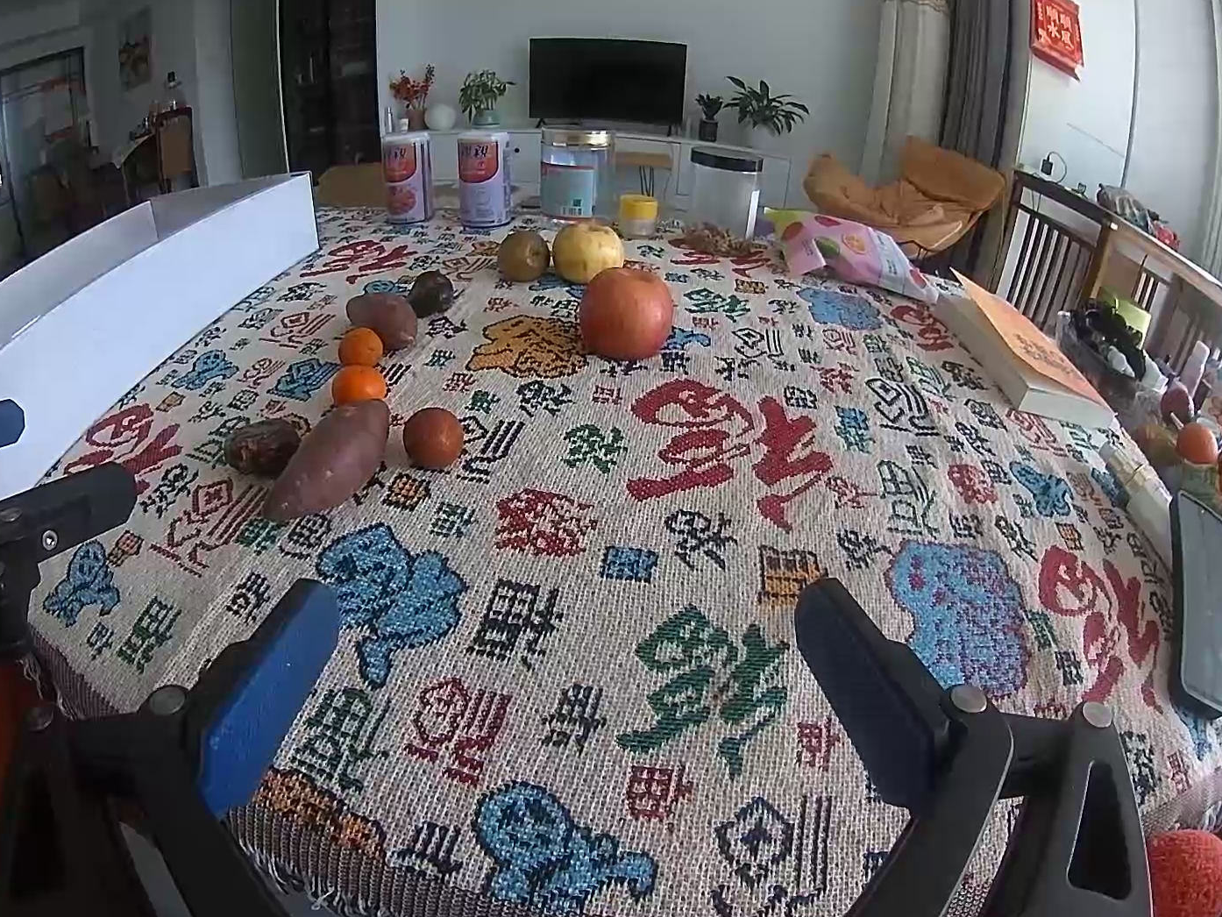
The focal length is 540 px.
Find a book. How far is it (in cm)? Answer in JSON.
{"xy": [1026, 395], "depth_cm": 32.0}
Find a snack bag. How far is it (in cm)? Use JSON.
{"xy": [860, 252], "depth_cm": 49.7}
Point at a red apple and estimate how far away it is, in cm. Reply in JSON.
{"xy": [626, 308], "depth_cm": 33.9}
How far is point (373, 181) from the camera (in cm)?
267.3
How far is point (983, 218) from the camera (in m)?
1.685
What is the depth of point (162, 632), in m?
0.177
